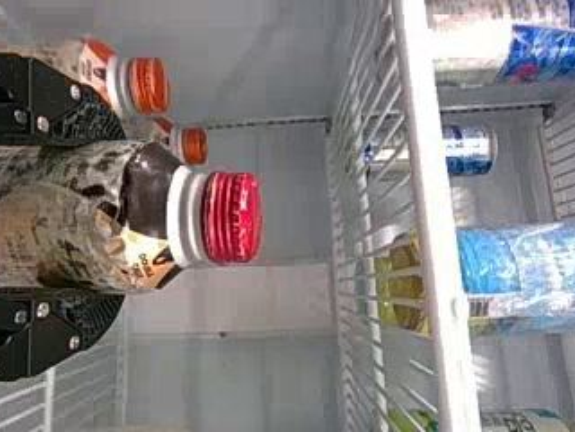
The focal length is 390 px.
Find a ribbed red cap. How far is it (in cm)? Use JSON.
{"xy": [232, 213], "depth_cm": 15.1}
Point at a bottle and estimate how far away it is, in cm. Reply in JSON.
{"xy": [97, 216], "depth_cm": 14.3}
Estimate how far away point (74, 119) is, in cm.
15.1
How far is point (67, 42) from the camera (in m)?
0.248
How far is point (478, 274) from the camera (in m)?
0.208
